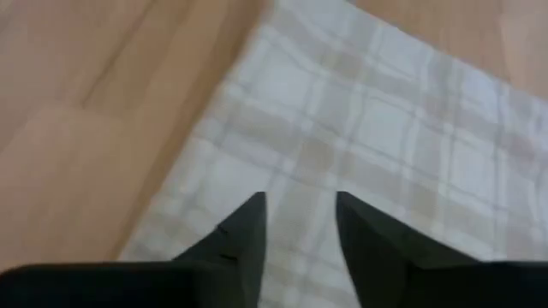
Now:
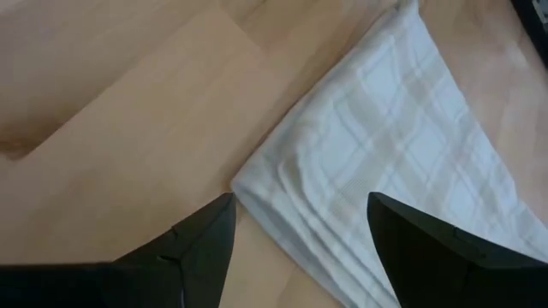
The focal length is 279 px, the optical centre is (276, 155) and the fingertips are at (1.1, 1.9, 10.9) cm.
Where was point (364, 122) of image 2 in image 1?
[269, 141]
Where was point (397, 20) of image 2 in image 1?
[270, 6]
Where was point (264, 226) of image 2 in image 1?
out of view
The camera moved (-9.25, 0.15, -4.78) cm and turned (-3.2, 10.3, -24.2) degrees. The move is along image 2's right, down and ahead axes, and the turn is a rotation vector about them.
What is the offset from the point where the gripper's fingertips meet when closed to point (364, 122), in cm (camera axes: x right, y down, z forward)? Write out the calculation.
Match in image 1: (269, 141)
Lens distortion: small
Without the rotation = (269, 141) rotated by (3.2, -10.3, 24.2) degrees = (229, 113)
Parallax in x = 229 - 364 = -135 px
Pixels from centre = 229 - 276 = -47 px
Depth = (focal length × move right - pixels from centre × move ahead) / parallax = (279 × (-9.25) - (-47) × (-4.78)) / (-135) = (-2580.75 - 224.66) / (-135) = -2805.41 / (-135) = 20.8 cm
Right of the camera = (x - centre x) × depth / focal length = (364 - 276) × 20.8 / 279 = 6.6 cm
Down from the camera = (y - centre y) × depth / focal length = (122 - 155) × 20.8 / 279 = -2.5 cm
From the fingertips = (right, down, depth) - fingertips = (6.6, -2.5, 20.8) - (1.1, 1.9, 10.9) = (5.5, -4.4, 9.9) cm
Would closing now pinch that exact spot? no
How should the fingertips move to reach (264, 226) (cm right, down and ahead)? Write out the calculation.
Match in image 1: out of view, so can't triangulate
Estimated depth ≈ 15.8 cm
Right of the camera = (x - centre x) × depth / focal length = (264 - 276) × 15.8 / 279 = -0.7 cm
Down from the camera = (y - centre y) × depth / focal length = (226 - 155) × 15.8 / 279 = 4.0 cm
From the fingertips = (right, down, depth) - fingertips = (-0.7, 4.0, 15.8) - (1.1, 1.9, 10.9) = (-1.8, 2.1, 4.9) cm
Would closing now pinch that exact spot? no
